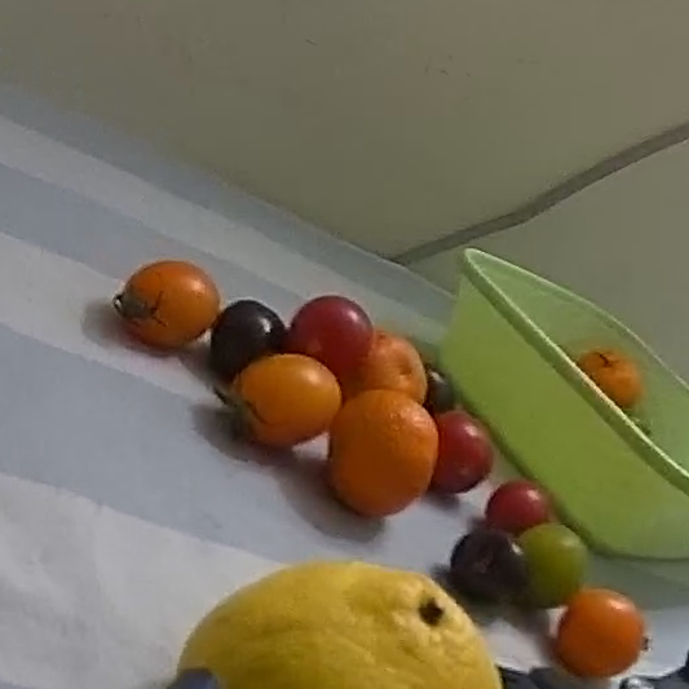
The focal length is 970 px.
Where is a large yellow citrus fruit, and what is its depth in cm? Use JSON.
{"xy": [360, 685], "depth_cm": 14.8}
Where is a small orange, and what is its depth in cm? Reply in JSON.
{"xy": [380, 446], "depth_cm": 28.6}
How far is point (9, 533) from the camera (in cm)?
20.0
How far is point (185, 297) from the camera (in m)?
0.295
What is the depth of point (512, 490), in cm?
33.8
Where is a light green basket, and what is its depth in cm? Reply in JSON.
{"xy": [654, 486], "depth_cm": 36.3}
